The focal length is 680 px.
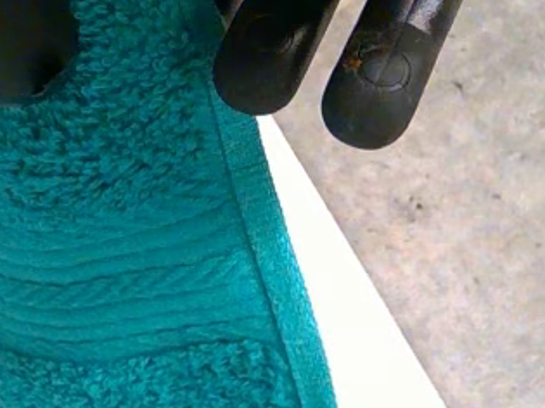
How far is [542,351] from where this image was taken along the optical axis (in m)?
0.648

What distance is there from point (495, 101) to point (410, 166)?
9.5cm

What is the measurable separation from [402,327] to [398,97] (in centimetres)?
59.0

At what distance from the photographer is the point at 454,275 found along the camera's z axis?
66.8 centimetres

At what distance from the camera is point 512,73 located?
0.633 metres

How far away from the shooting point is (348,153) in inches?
27.23

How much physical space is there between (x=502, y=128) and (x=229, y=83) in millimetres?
564

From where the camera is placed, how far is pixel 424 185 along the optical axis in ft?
2.197

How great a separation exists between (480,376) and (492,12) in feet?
1.073

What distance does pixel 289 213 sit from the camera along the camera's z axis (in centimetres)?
61.1

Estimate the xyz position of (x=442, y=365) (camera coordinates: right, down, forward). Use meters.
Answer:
(0.152, 0.147, 0.680)

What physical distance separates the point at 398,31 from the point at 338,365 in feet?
1.384

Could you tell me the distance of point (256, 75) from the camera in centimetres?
11.8

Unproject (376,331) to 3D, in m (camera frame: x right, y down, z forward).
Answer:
(0.087, 0.109, 0.631)

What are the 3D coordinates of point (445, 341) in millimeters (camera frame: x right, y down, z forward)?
(155, 124, 676)

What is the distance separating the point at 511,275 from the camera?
0.650m

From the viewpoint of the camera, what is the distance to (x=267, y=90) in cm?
12.0
